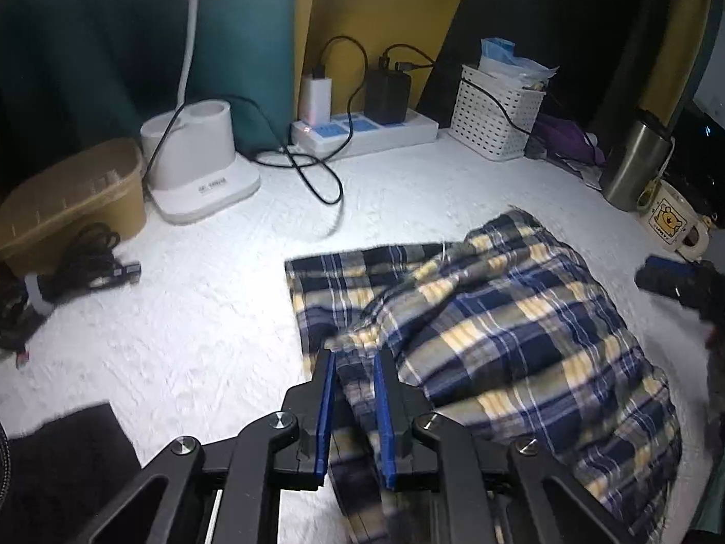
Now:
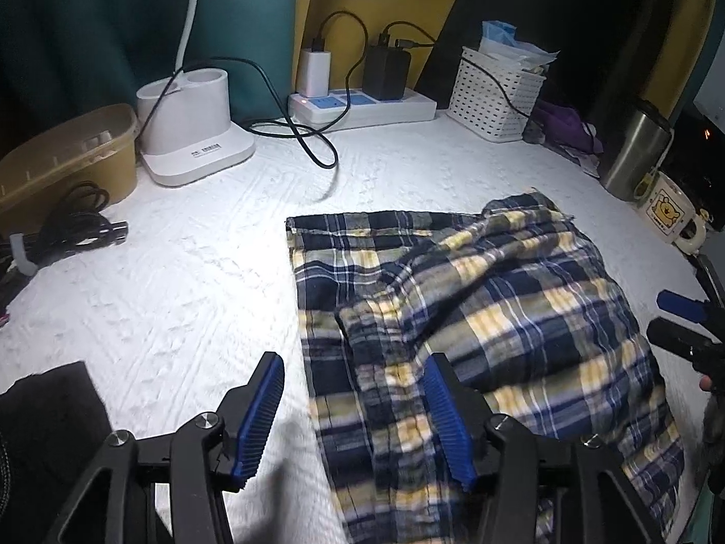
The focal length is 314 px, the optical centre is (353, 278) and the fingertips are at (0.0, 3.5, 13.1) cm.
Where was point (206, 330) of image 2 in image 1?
[224, 371]
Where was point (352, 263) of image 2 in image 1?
[350, 304]
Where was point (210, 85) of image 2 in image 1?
[213, 119]
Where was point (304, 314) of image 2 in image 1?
[308, 358]
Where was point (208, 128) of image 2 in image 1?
[213, 162]
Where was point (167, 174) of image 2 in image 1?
[176, 212]
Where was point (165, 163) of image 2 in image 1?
[173, 200]
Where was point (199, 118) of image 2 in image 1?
[204, 153]
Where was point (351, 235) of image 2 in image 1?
[347, 275]
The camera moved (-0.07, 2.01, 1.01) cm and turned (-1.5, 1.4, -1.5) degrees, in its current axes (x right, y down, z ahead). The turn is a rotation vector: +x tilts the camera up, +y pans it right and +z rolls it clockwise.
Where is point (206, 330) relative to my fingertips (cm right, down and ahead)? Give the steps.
Same point in image 1: (224, 371)
Lens distortion: too large to triangulate
Estimated depth ≈ 15.6 cm
Right of the camera ≈ -8.0 cm
Down from the camera ≈ 2.8 cm
From the fingertips = (right, down, depth) - fingertips = (-8.0, 2.8, 15.6) - (0.0, 3.5, 13.1) = (-8.0, -0.7, 2.5) cm
Between the fingers? no
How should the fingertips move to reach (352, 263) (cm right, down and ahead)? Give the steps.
Same point in image 1: (350, 304)
Lens distortion: small
With the camera's turn undone = (350, 304) rotated by (1.5, -1.4, 1.5) degrees = (342, 296)
Parallax in y = 296 - 263 = 33 px
Pixels from centre = 296 - 278 = 18 px
Depth = (focal length · move down - pixels from centre · move ahead) / parallax = (314 · 2.01 - 18 · 1.01) / 33 = (631.14 - 18.18) / 33 = 612.96 / 33 = 18.6 cm
Right of the camera = (x - centre x) · depth / focal length = (352 - 353) · 18.6 / 314 = -0.1 cm
Down from the camera = (y - centre y) · depth / focal length = (263 - 278) · 18.6 / 314 = -0.9 cm
From the fingertips = (right, down, depth) - fingertips = (-0.1, -0.9, 18.6) - (0.0, 3.5, 13.1) = (-0.1, -4.4, 5.5) cm
Between the fingers? no
